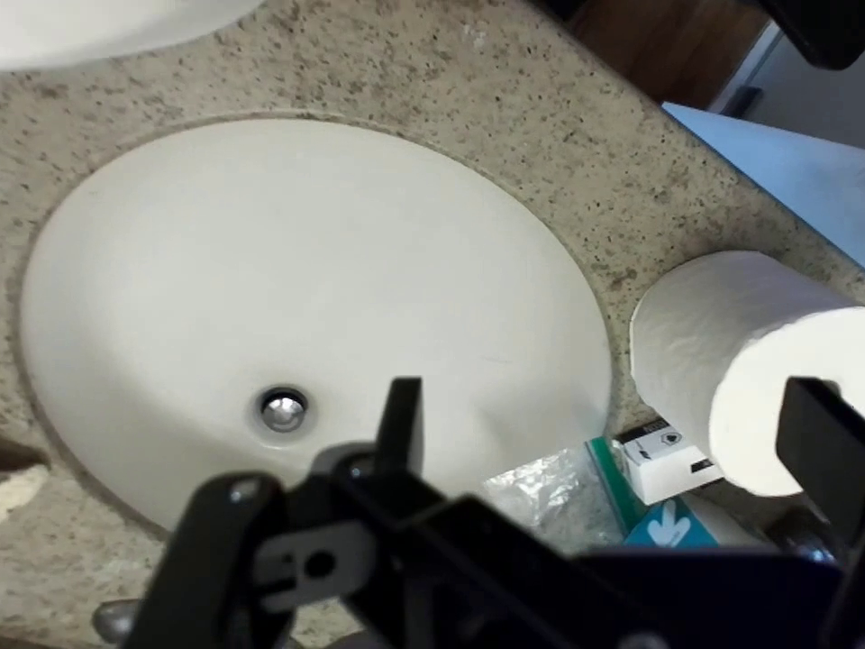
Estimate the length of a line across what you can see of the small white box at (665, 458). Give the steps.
True size ≈ 5.7 cm
Edge pixels: (651, 422), (679, 493)
Size in the image = √((679 − 651)² + (493 − 422)²) = 76 px
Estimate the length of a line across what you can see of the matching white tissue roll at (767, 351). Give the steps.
True size ≈ 13.2 cm
Edge pixels: (714, 462), (804, 277)
Size in the image = √((804 − 714)² + (462 − 277)²) = 206 px
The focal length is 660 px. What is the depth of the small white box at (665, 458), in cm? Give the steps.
Depth = focal length × true size ÷ size in the image = 660 × 5.7 ÷ 76 = 49.5 cm
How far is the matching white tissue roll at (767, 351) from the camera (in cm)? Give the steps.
Depth = focal length × true size ÷ size in the image = 660 × 13.2 ÷ 206 = 42.3 cm
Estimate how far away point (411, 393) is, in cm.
14.7
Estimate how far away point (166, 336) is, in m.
0.53
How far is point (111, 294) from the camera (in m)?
0.44
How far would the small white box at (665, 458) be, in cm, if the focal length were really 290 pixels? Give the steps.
Depth = focal length × true size ÷ size in the image = 290 × 5.7 ÷ 76 = 21.8 cm
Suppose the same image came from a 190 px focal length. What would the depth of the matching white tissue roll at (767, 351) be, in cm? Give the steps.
Depth = focal length × true size ÷ size in the image = 190 × 13.2 ÷ 206 = 12.2 cm
